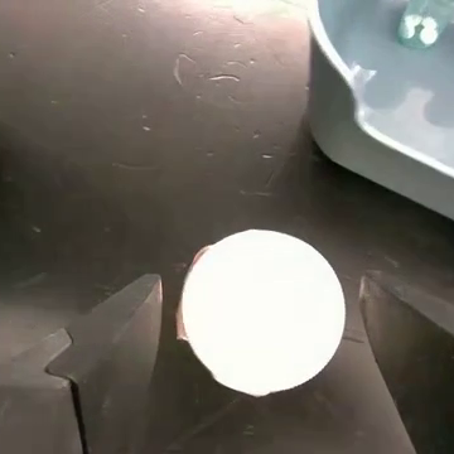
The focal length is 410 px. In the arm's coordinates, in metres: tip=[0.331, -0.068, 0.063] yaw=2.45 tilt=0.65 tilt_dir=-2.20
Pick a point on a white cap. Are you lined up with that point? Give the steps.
White cap: at (262, 290)
Going straight down, the gripper lands at: (268, 298)
Offset right in the picture ≈ -0.002 m
Offset up in the picture ≈ 0.002 m
Picture right, in the arm's axes = (cos(yaw), sin(yaw)) = (cos(2.45), sin(2.45)) = (-0.770, 0.638)
Picture up, in the arm's axes = (-sin(yaw), cos(yaw)) = (-0.638, -0.770)
Move = offset right * picture right + offset up * picture up = -0.002 * (-0.770, 0.638) + 0.002 * (-0.638, -0.770) = (0.000, -0.003) m
Target = tip + move = (0.331, -0.068) + (0.000, -0.003) = (0.331, -0.071) m
Length of the move = sqrt(0.000^2 + (-0.003)^2) = 0.003 m
Lined up (within 0.02 m)? 0.003 < 0.02, so yes
